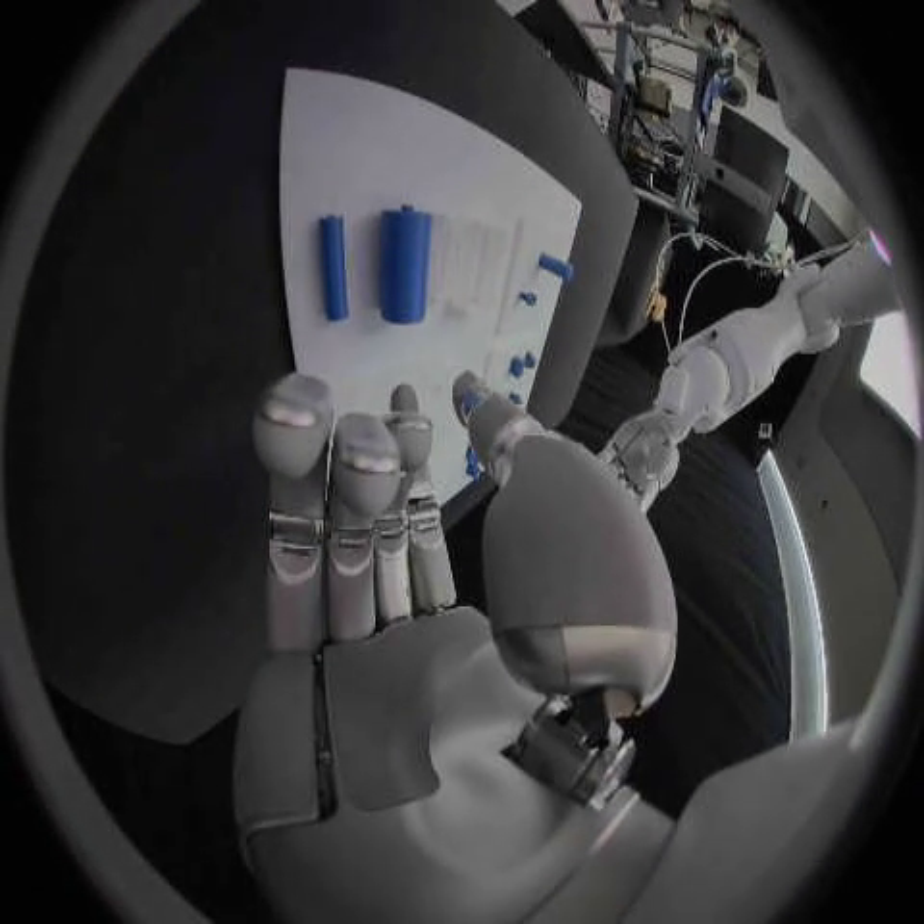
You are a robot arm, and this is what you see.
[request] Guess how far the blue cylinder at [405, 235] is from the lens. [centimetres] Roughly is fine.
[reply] 13 cm
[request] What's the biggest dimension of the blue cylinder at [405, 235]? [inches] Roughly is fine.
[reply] 2 in
